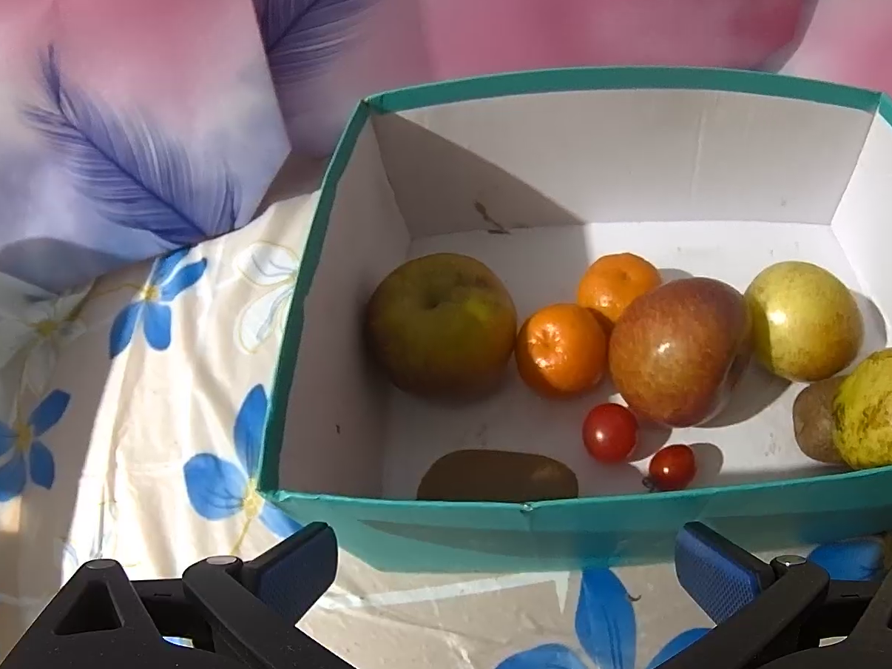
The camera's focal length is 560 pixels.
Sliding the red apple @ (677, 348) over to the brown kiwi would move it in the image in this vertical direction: down.
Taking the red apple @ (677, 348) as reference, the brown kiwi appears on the left side in the photo.
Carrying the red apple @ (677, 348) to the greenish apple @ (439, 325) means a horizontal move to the left in the frame.
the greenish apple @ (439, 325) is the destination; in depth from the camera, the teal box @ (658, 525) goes farther
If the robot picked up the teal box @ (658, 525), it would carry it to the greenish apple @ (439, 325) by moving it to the left in the frame.
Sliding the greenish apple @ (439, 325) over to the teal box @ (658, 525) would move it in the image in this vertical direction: down.
